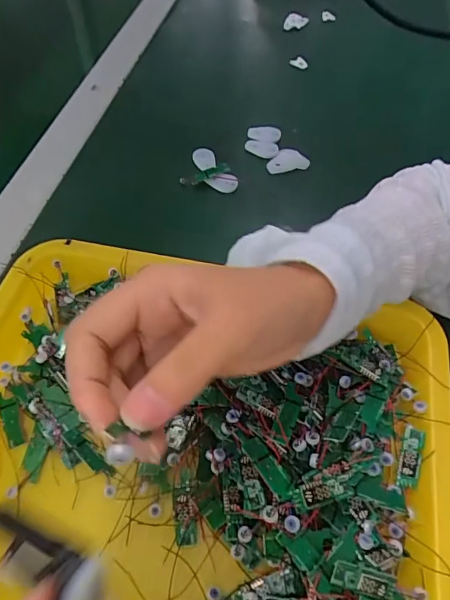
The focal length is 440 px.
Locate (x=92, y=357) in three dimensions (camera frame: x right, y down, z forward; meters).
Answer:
(-0.047, 0.021, 0.157)

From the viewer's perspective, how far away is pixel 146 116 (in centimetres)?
62.7

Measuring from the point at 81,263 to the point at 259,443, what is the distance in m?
0.206

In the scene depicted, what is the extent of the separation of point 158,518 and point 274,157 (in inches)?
14.04

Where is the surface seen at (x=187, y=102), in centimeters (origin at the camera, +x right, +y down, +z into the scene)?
(-5.5, -28.9, 63.9)

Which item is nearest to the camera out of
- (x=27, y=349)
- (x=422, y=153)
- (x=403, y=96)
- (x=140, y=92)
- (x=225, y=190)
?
(x=27, y=349)

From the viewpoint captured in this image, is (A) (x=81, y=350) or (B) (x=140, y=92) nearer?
(A) (x=81, y=350)

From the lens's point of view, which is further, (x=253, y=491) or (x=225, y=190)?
(x=225, y=190)

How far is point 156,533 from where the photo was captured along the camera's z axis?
262 millimetres

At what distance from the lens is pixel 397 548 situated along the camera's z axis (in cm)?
24.3

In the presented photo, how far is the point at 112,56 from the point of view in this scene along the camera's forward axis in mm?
1009

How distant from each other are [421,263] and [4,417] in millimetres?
299

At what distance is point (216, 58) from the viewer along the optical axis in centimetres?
67.2

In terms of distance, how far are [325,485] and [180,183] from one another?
31.4cm

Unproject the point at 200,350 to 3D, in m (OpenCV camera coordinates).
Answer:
(-0.009, 0.018, 0.153)

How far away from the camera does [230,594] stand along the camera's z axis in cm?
24.2

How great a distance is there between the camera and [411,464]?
0.881 ft

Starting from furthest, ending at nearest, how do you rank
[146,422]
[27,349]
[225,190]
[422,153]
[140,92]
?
[422,153], [140,92], [225,190], [27,349], [146,422]

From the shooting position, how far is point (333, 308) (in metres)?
0.204

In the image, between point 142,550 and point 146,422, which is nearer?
point 146,422

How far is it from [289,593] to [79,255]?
0.277m

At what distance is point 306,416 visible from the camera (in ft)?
0.882

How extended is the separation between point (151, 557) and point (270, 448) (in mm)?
93
